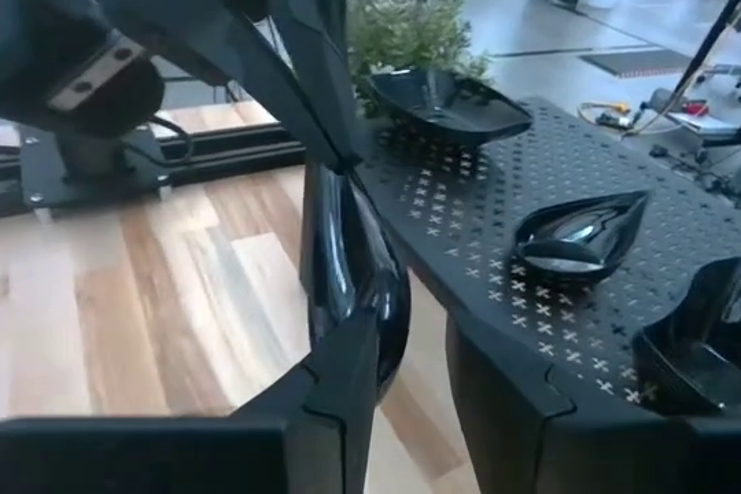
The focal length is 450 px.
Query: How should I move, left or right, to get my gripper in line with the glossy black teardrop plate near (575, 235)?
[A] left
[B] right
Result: B
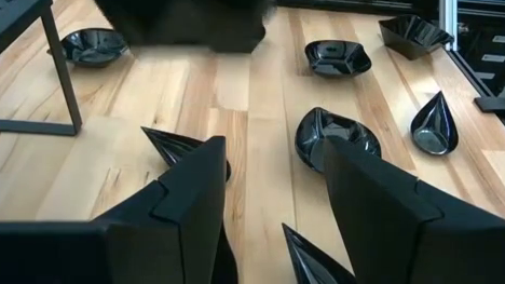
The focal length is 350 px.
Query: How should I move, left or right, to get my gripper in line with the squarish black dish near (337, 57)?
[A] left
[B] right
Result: B
